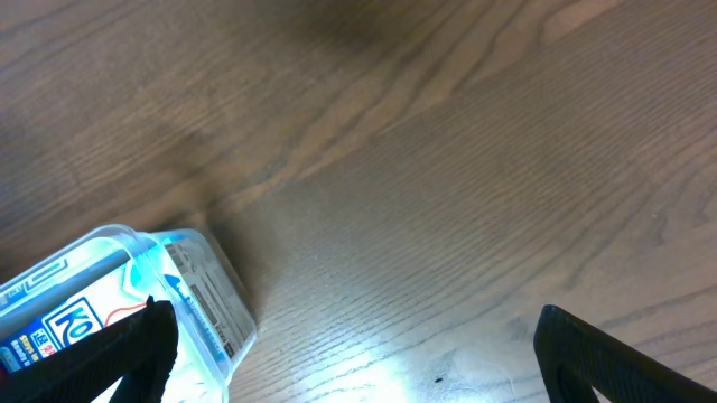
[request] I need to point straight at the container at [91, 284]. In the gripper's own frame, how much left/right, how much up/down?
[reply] Left by 20.6 cm, down by 10.5 cm.
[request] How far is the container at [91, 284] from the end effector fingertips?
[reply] About 27.8 cm.
